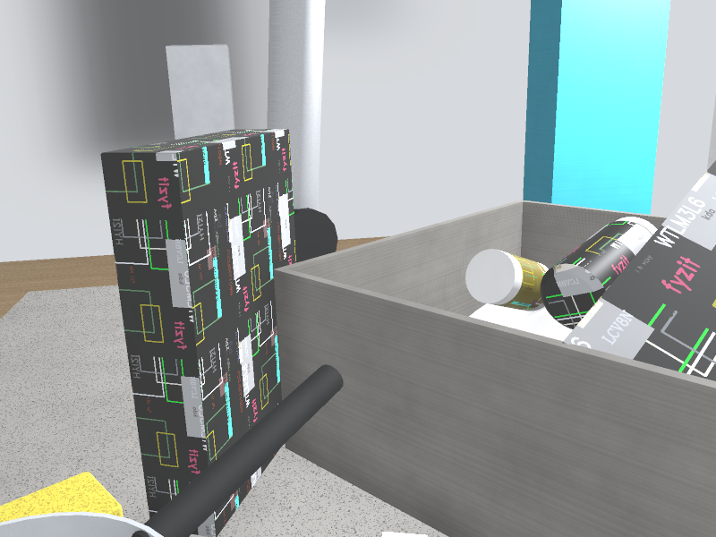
**Question:** How much depth separates the surface at (659, 502) from the bottle at (506, 280)?
**Answer:** My estimate is 22.5 centimeters.

**Question:** Estimate the distance from the camera to the surface at (534, 198).
**Answer:** It's roughly 179.1 centimeters from the lens.

**Question:** What depth does the camera see the jar at (592, 268) at?
**Answer:** Depth: 54.5 centimeters.

**Question:** Quick sanity check: the surface at (592, 172) more than 350 centimeters out from the camera? Reply YES or NO.
**Answer:** NO.

**Question:** Looking at this photo, what's the depth of the surface at (416, 266)?
**Answer:** Depth: 68.8 centimeters.

**Question:** Depth of the box at (200, 295) from the viewer?
**Answer:** That's 44.8 centimeters.

**Question:** What's the depth to the surface at (494, 313)?
**Answer:** I'd say 71.0 centimeters.

